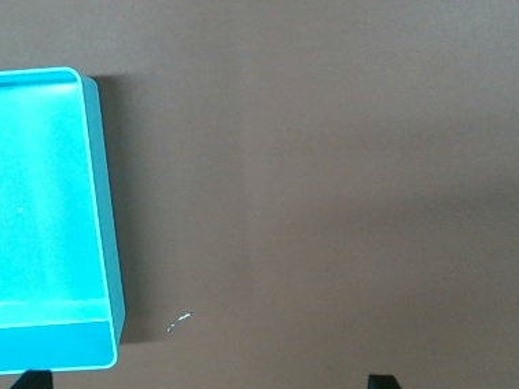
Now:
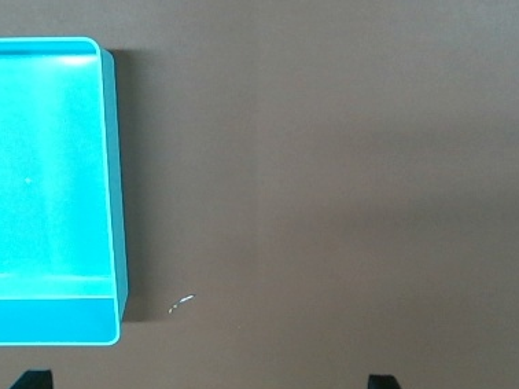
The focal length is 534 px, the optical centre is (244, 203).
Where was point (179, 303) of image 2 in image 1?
[176, 321]
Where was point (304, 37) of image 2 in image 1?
[283, 53]
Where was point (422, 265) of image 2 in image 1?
[416, 271]
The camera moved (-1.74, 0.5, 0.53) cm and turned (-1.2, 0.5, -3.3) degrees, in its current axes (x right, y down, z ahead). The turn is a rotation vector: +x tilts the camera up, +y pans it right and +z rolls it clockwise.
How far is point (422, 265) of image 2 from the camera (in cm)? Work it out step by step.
In image 1: (416, 271)
Lens distortion: small
Without the rotation = (416, 271) rotated by (1.2, -0.5, 3.3) degrees = (407, 269)
Disparity in x = 407 - 422 = -15 px
Pixels from centre = 407 - 244 = 163 px
Depth = (focal length * move right - pixels from centre * move ahead) / disparity = (534 * (-1.74) - 163 * 0.53) / (-15) = (-929.16 - 86.39) / (-15) = -1015.55 / (-15) = 67.7 cm
